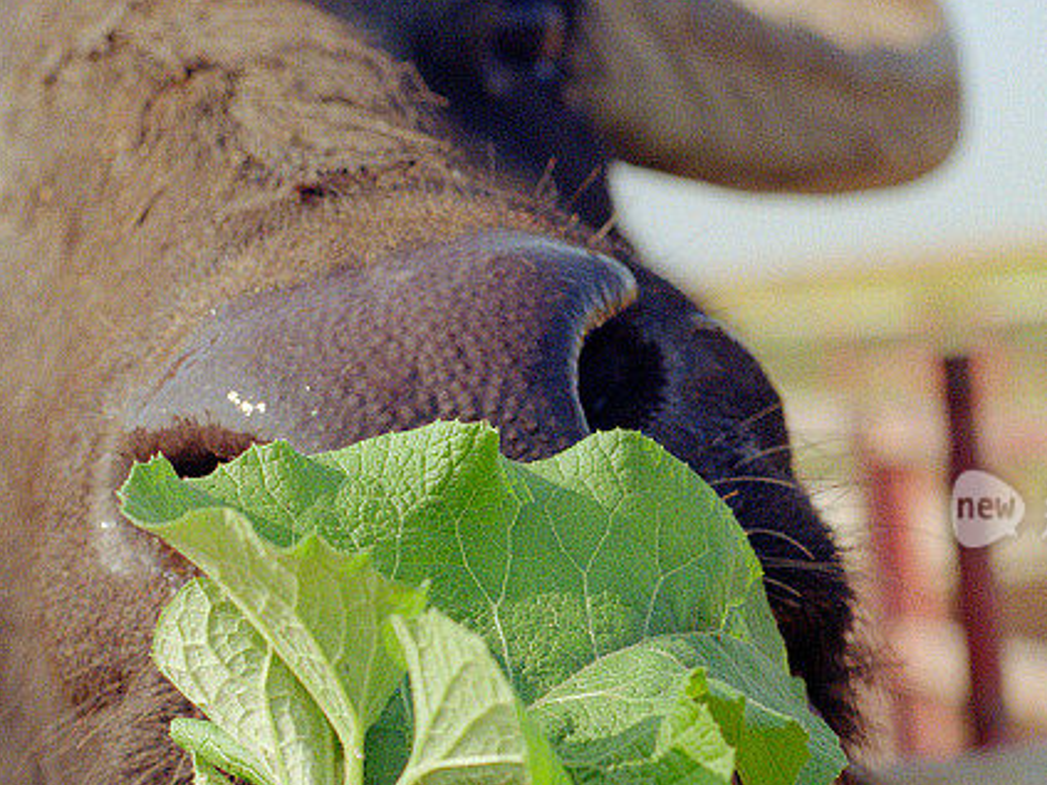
Operator: Compute the depth of the red metal pipe located at (973, 568) in camera coordinates. Round it. Say it as you would aloud.
Robot: two hundred twenty centimetres
